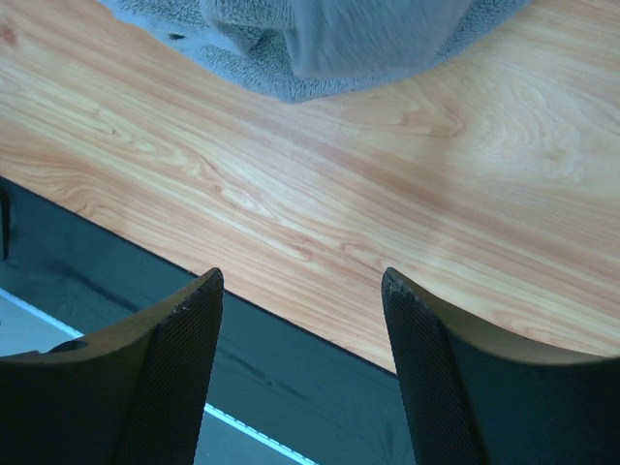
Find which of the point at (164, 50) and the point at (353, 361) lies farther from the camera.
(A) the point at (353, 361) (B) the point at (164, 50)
A
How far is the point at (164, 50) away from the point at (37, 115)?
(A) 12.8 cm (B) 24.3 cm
A
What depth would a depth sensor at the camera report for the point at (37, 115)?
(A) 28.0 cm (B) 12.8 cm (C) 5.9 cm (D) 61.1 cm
A
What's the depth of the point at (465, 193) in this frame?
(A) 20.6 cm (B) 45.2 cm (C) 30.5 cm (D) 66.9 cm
A
